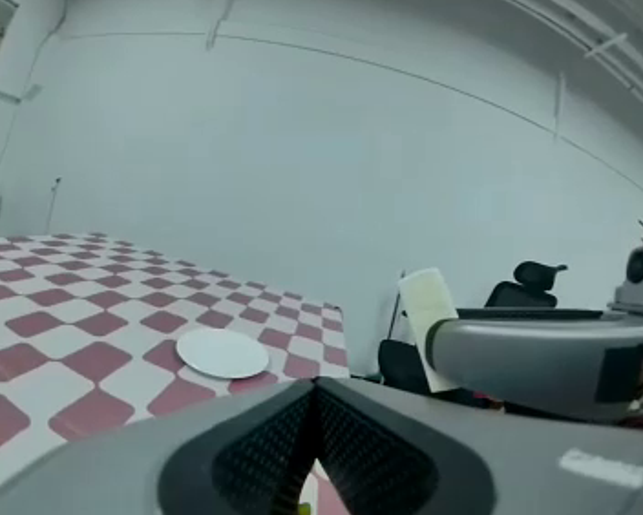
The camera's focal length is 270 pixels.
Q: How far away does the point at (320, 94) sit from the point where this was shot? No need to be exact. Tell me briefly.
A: I'd say 1.6 m.
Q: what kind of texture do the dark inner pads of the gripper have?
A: small raised bumps in a grid
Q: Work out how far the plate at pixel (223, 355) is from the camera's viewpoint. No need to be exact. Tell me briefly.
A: 0.4 m, roughly.
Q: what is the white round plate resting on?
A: a checkered tabletop
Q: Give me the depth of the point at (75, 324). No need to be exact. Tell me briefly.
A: About 0.3 m.
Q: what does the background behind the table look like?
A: it's a big, plain pale wall in an indoor room.
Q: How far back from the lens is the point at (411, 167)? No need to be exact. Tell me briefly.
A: Roughly 1.6 m from the viewpoint.
